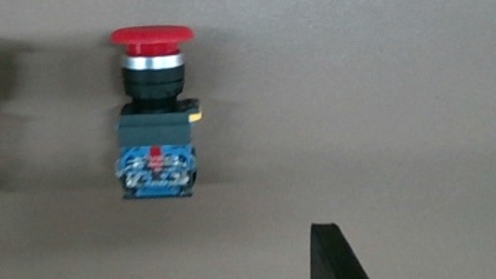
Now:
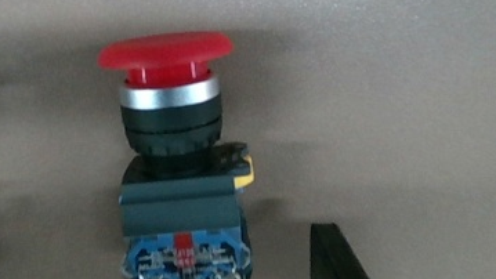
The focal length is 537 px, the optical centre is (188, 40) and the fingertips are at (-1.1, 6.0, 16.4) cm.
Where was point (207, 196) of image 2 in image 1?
[172, 125]
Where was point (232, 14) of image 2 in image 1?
[195, 16]
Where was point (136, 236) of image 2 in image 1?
[126, 147]
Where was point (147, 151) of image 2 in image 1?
[137, 95]
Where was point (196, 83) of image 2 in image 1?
[170, 56]
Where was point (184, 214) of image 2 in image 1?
[157, 135]
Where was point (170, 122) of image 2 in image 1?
[152, 78]
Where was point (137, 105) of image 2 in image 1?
[132, 66]
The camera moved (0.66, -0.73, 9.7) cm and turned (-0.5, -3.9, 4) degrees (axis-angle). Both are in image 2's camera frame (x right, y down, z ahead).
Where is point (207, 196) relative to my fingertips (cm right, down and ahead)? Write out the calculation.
Match in image 1: (172, 125)
Lens distortion: small
Corrected for the turn = (172, 125) rotated by (0.5, 3.9, -4) degrees = (214, 120)
Shift in y = 120 - 196 = -76 px
Pixels from centre = 120 - 40 = 80 px
Depth = (focal length * move down - pixels from centre * move ahead) / shift = (537 * (-0.73) - 80 * 9.7) / (-76) = (-392.01 - 776) / (-76) = -1168.01 / (-76) = 15.4 cm
Right of the camera = (x - centre x) * depth / focal length = (207 - 188) * 15.4 / 537 = 0.5 cm
Down from the camera = (y - centre y) * depth / focal length = (196 - 40) * 15.4 / 537 = 4.5 cm
Offset = (right, down, depth) - fingertips = (0.5, 4.5, 15.4) - (-1.1, 6.0, 16.4) = (1.6, -1.5, -1.0) cm
Is that point where the fingertips would close? maybe
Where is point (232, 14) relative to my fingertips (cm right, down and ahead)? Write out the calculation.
Match in image 1: (195, 16)
Lens distortion: small
Corrected for the turn = (195, 16) rotated by (0.5, 3.9, -4) degrees = (230, 10)
Shift in y = 10 - 14 = -4 px, too small to triangulate
Estimated depth: about 17.4 cm
Right of the camera = (x - centre x) * depth / focal length = (232 - 188) * 17.4 / 537 = 1.4 cm
Down from the camera = (y - centre y) * depth / focal length = (14 - 40) * 17.4 / 537 = -0.8 cm
Offset = (right, down, depth) - fingertips = (1.4, -0.8, 17.4) - (-1.1, 6.0, 16.4) = (2.5, -6.8, 1.0) cm
Is that point where the fingertips would close? no
